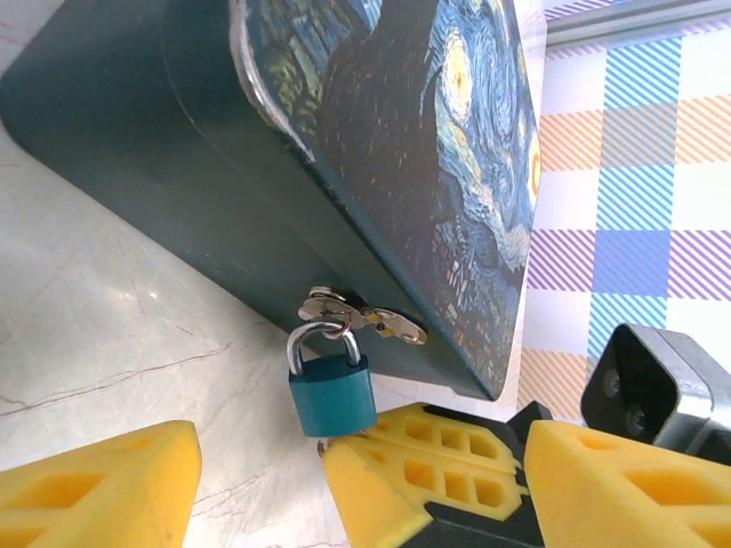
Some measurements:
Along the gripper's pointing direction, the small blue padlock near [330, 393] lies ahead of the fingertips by 0.04 m.
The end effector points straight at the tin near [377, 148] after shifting 0.00 m to the right and 0.06 m up.
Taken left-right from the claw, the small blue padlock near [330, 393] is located 0.01 m to the left.
